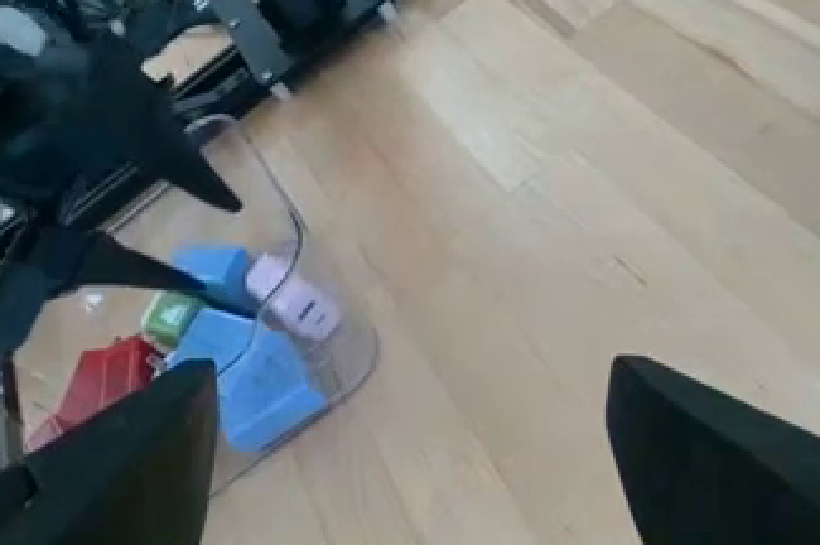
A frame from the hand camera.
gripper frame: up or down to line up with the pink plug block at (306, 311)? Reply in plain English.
To aim directly at the pink plug block at (306, 311), the end effector must shift, in its own frame, down.
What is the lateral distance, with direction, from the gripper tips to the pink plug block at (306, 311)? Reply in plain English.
The lateral shift required before the jaws line up with the pink plug block at (306, 311) is 4 cm to the left.
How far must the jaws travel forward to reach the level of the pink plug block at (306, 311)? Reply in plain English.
Ignoring sideways offset, the pink plug block at (306, 311) is ahead of the fingertips along the gripper's axis by 38 cm.
